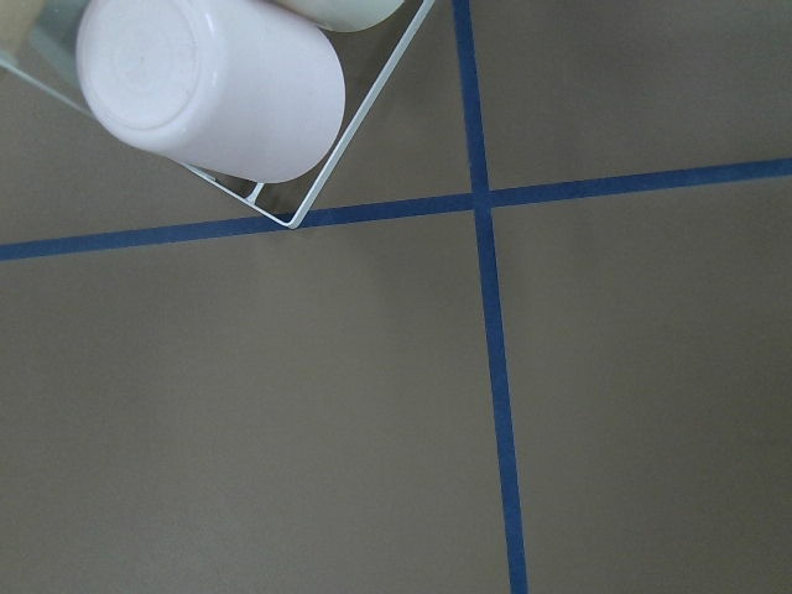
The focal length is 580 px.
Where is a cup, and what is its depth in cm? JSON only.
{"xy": [220, 86], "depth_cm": 18.4}
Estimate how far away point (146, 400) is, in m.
0.351
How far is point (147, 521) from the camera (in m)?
0.352
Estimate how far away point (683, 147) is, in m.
0.325
